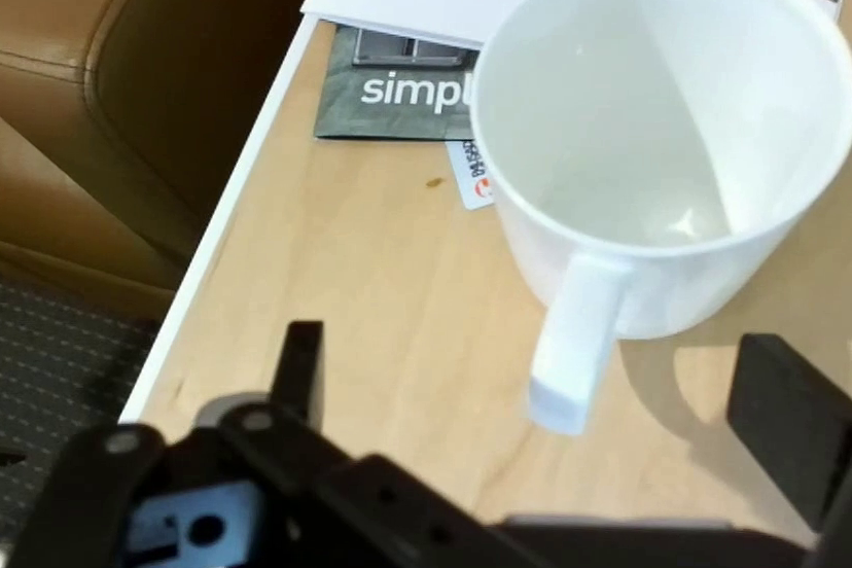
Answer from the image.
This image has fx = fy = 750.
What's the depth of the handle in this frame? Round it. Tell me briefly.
Depth: 17 centimetres.

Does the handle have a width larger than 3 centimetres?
no

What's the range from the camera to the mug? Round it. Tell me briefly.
24 centimetres.

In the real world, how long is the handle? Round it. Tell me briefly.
4 centimetres end to end.

